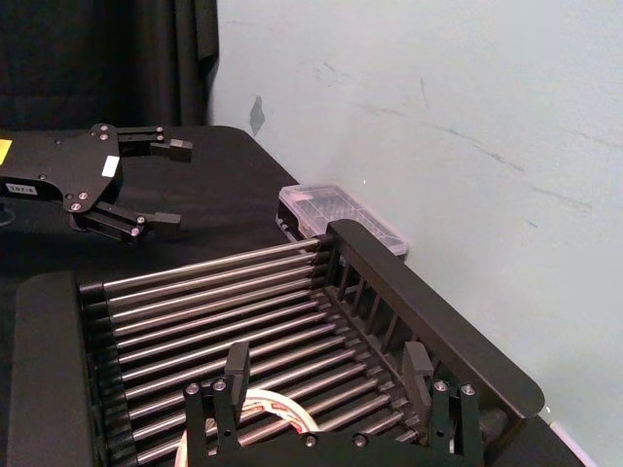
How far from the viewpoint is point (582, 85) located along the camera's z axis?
252mm

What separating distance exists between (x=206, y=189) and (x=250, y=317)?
0.880 ft

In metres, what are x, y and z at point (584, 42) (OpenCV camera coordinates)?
(0.176, -0.128, 0.247)

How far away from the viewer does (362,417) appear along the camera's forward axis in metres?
0.288

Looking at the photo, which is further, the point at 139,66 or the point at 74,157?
the point at 139,66

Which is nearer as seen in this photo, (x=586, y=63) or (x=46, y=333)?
(x=46, y=333)

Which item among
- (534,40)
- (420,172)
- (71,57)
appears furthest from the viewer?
(71,57)

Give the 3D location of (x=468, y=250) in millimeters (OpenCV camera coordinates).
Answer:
(144, 11, 356)

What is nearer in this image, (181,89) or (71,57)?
(71,57)

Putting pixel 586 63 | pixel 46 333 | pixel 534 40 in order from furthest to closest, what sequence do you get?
1. pixel 534 40
2. pixel 586 63
3. pixel 46 333

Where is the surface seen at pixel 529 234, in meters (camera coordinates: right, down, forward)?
(0.171, -0.003, 0.302)

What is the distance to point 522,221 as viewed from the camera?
305 mm

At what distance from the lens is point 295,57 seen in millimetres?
563

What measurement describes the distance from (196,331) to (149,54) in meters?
0.727

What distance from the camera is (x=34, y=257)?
1.296 ft

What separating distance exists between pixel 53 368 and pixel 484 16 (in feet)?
1.252

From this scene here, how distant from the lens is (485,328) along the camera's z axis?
35.5 cm

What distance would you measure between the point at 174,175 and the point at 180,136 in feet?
0.546

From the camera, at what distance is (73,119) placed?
798mm

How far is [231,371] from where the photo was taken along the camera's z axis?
0.160 metres

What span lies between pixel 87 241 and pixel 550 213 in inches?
17.91

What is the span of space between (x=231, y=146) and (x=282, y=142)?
0.388 ft

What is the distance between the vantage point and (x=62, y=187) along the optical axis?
269 mm
